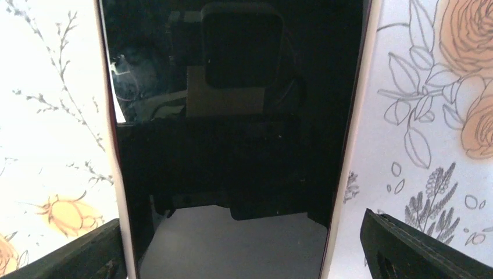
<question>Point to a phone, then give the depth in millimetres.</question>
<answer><232, 116>, 84 mm</answer>
